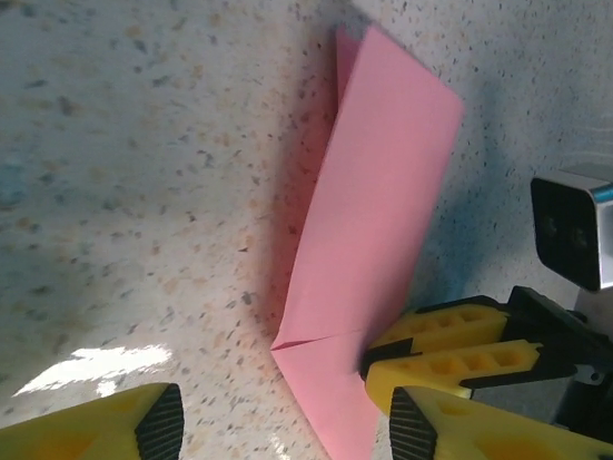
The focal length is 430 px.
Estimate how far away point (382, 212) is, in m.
0.172
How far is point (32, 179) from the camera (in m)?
0.086
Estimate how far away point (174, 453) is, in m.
0.087
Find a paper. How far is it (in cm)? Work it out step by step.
Location: (397, 123)
Edge pixels: (322, 442), (404, 52)
Apparent size = sqrt((404 - 322)^2 + (442 - 52)^2) = 399 px
Actual size ≈ 16.0 cm
Distance = focal length * actual size / apparent size = 430 * 16.0 / 399 = 17.2 cm
